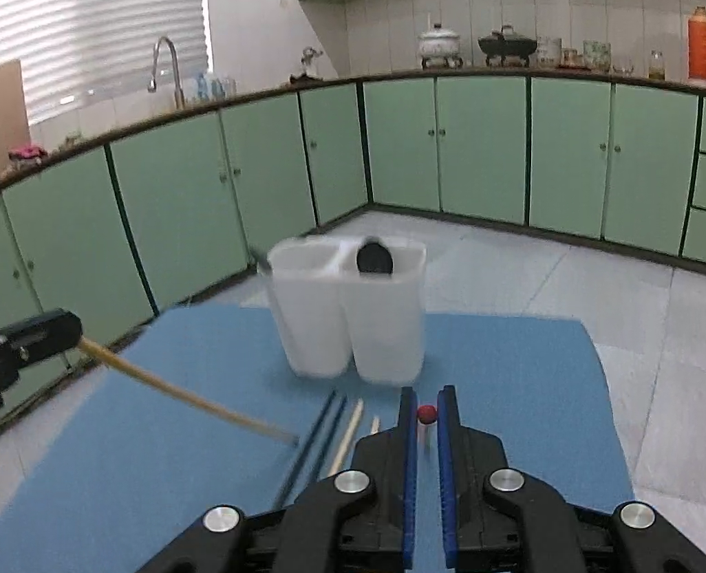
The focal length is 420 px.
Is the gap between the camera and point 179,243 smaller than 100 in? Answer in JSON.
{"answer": true}

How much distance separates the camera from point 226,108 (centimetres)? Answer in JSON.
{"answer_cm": 157.7}

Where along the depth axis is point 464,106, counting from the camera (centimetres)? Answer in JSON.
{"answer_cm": 178.7}

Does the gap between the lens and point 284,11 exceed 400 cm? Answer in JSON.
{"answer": false}

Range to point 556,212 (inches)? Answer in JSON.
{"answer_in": 67.4}

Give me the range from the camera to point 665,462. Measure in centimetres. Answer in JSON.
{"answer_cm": 70.7}

